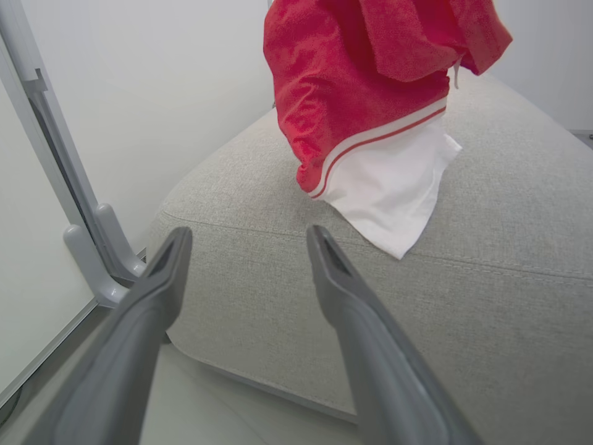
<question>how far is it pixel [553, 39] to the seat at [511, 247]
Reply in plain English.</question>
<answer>About 124.9 cm.</answer>
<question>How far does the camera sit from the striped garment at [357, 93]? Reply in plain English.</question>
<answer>Close to 24.8 cm.</answer>
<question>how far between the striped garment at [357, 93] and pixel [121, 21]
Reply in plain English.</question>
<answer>I'd say 60.3 cm.</answer>
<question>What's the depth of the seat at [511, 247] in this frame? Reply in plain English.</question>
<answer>Maybe 25.7 cm.</answer>
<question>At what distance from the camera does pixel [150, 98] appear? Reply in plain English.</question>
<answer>Looks like 67.4 cm.</answer>
